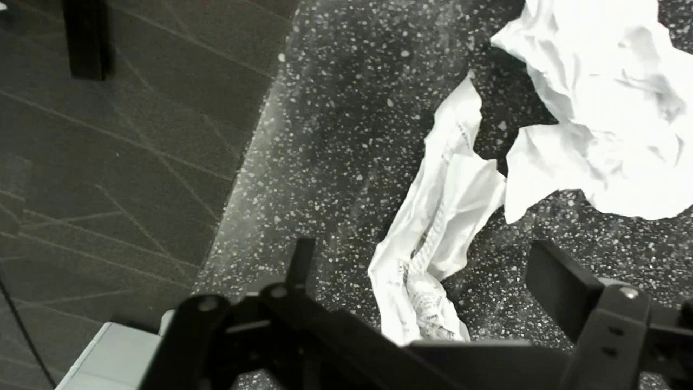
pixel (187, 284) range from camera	125.7 centimeters
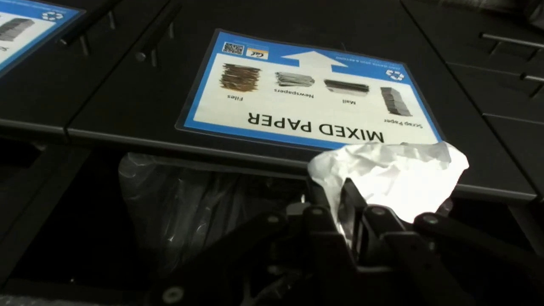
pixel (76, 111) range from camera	30.0 centimeters
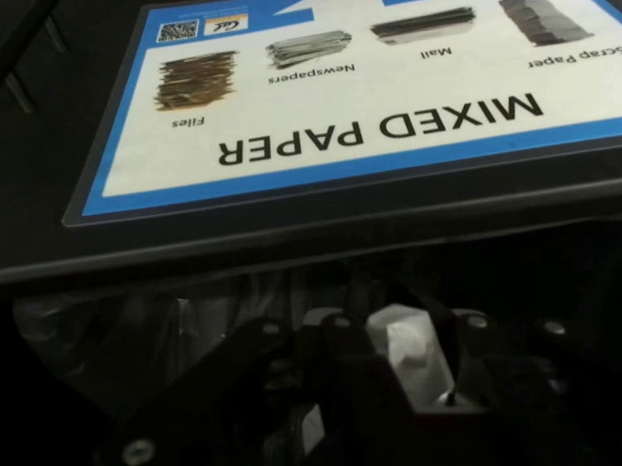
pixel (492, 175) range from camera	20.5 centimeters
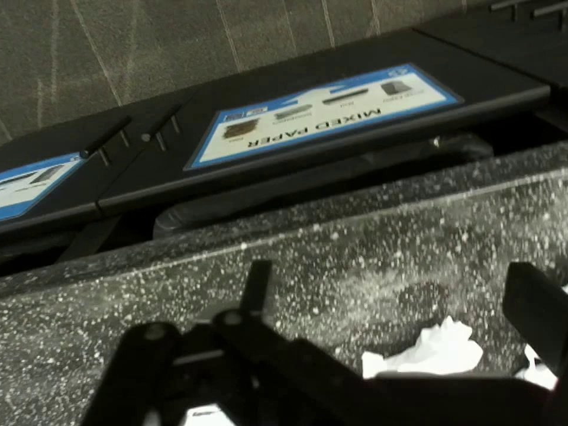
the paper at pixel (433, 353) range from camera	29.6 centimeters
